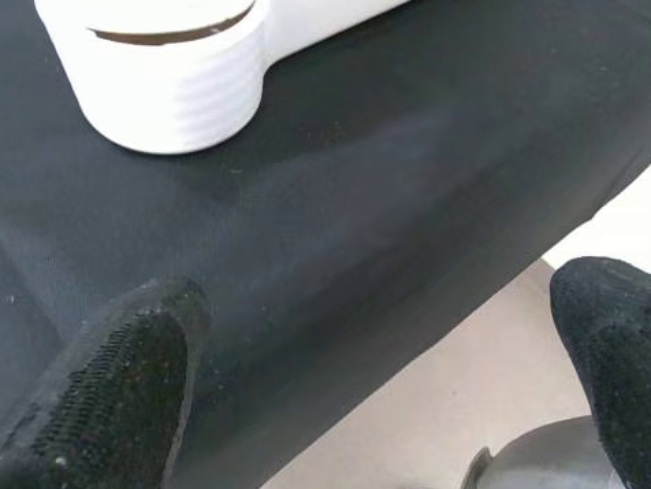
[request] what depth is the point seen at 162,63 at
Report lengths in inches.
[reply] 6.3
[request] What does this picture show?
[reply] A close view from a gripper with two dark, textured fingers shows a black surface with a white rounded object on it, and a pale floor beyond its edge.
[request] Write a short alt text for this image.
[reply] Two dark gripper fingers over a black surface holding a white rounded object.
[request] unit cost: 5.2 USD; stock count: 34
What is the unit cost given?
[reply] The unit cost is 5.2 USD.
